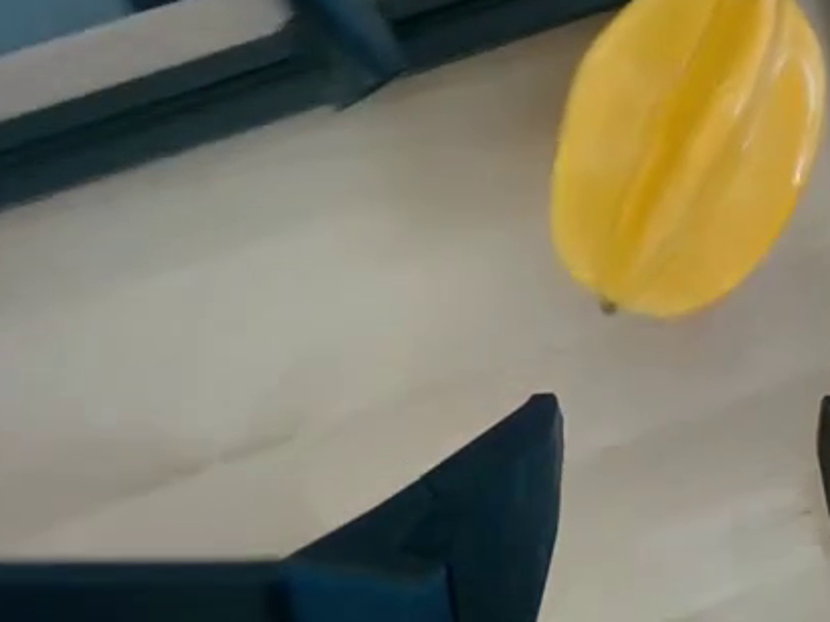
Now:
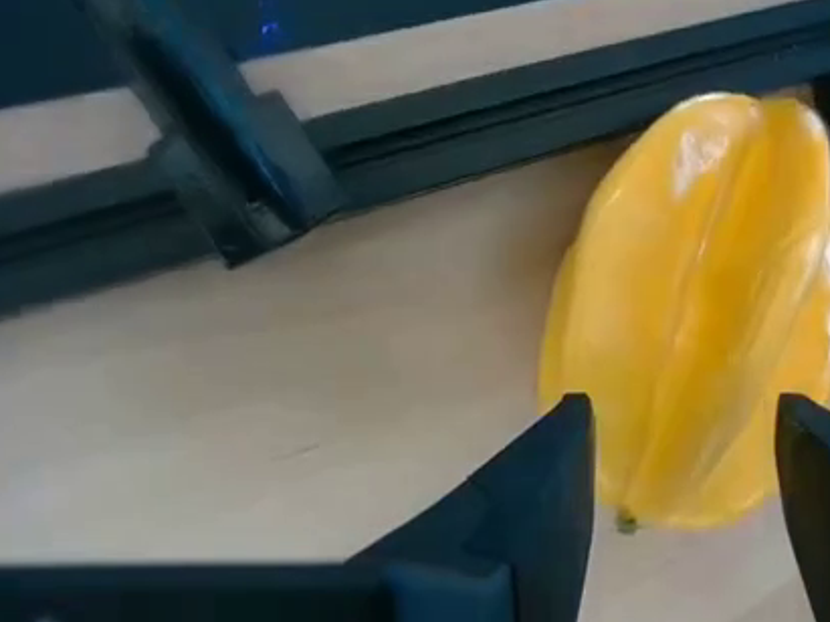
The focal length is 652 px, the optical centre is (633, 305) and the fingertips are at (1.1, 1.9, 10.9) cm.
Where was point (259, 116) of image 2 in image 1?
out of view
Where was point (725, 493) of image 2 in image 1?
[693, 280]
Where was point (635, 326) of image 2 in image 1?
[610, 154]
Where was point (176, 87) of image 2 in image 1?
out of view
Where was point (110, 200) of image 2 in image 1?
[251, 65]
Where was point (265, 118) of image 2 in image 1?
[349, 0]
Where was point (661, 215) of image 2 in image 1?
[636, 68]
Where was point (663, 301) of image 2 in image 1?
[633, 141]
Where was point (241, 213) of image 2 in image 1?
[336, 72]
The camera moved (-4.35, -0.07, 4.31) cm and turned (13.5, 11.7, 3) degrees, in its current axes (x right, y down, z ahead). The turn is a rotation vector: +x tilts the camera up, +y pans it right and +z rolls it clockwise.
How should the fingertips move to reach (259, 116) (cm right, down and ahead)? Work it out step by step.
Match in image 1: out of view, so can't triangulate
Estimated depth: about 11.9 cm
Right of the camera = (x - centre x) * depth / focal length = (259 - 633) * 11.9 / 652 = -6.8 cm
Down from the camera = (y - centre y) * depth / focal length = (116 - 305) * 11.9 / 652 = -3.4 cm
Offset = (right, down, depth) - fingertips = (-6.8, -3.4, 11.9) - (1.1, 1.9, 10.9) = (-7.9, -5.3, 1.0) cm
Between the fingers? no
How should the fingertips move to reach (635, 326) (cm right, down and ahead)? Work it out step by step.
Match in image 1: (610, 154)
Lens distortion: small
With the camera's turn undone = (610, 154) rotated by (-13.5, -11.7, -3) degrees = (472, 314)
Disparity in x = 472 - 635 = -163 px
Pixels from centre = 472 - 633 = -161 px
Depth = (focal length * move right - pixels from centre * move ahead) / disparity = (652 * (-4.35) - (-161) * 4.31) / (-163) = (-2836.2 - (-693.91)) / (-163) = -2142.29 / (-163) = 13.1 cm
Right of the camera = (x - centre x) * depth / focal length = (635 - 633) * 13.1 / 652 = 0.0 cm
Down from the camera = (y - centre y) * depth / focal length = (326 - 305) * 13.1 / 652 = 0.4 cm
Offset = (right, down, depth) - fingertips = (0.0, 0.4, 13.1) - (1.1, 1.9, 10.9) = (-1.1, -1.5, 2.2) cm
Between the fingers? no
